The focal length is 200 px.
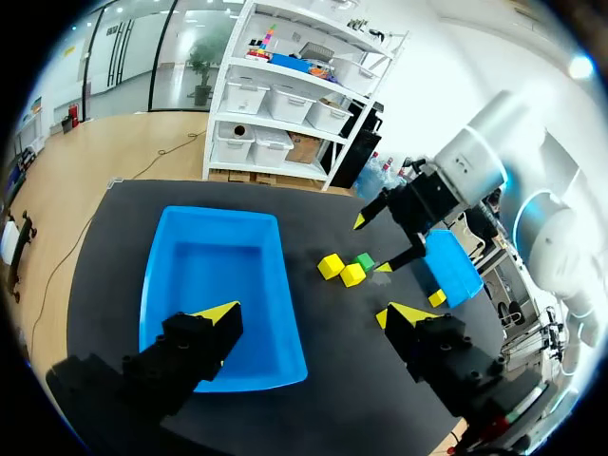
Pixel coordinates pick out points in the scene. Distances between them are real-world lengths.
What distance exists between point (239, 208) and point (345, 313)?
0.272m

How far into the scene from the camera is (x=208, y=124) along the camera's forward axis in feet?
3.539

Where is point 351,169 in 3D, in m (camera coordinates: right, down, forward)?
(0.371, -0.616, 1.877)

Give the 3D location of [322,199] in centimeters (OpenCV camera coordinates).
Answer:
(2.3, -8.1, 49.9)

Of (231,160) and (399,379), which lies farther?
(231,160)

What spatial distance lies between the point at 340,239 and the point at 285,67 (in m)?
1.214

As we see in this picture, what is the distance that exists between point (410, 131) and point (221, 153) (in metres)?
2.232

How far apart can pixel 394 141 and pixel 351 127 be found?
1.020 meters

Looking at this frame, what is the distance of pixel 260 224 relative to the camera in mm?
292

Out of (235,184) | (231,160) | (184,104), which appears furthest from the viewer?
(184,104)

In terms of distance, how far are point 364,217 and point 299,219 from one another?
133 mm

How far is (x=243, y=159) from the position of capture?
4.601 feet

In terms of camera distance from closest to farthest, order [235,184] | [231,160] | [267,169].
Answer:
[235,184] → [231,160] → [267,169]

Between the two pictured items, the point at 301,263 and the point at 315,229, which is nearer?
the point at 301,263

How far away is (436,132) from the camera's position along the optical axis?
7.134 ft

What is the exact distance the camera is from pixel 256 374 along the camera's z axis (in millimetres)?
198

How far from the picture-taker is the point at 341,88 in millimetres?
1145

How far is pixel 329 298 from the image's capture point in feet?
1.037

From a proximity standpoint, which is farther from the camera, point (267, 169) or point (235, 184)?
point (267, 169)

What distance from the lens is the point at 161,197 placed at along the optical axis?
0.984 feet

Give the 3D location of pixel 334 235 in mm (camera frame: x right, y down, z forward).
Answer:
(46, 6, 429)

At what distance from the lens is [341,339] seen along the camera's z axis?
27.2 cm

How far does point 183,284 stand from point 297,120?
139.5cm
